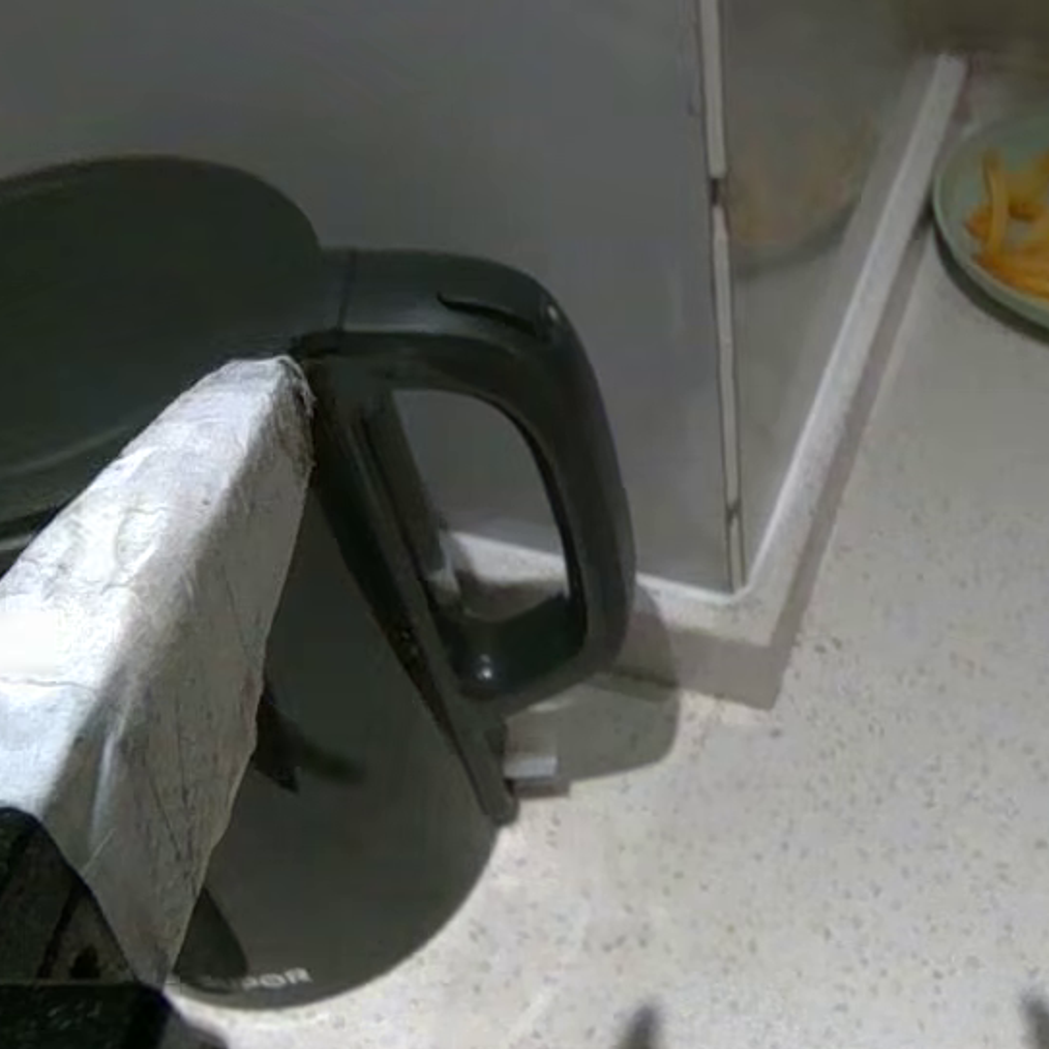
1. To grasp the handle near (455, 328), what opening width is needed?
2.8 in
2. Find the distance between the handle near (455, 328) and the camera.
11.1 in
